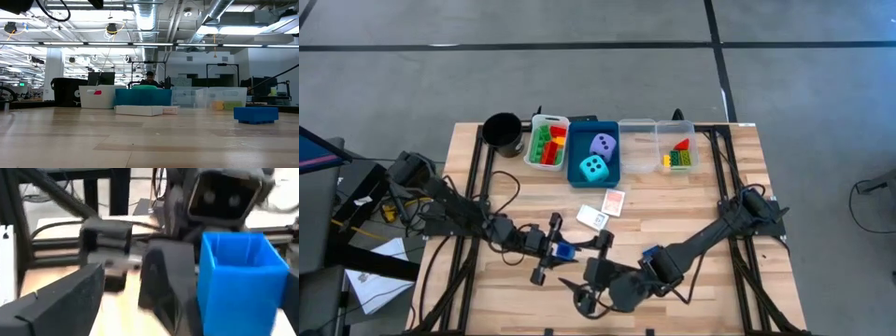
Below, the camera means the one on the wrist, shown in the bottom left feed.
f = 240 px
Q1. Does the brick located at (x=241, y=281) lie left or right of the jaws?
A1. right

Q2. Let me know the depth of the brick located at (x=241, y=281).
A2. about 102 mm

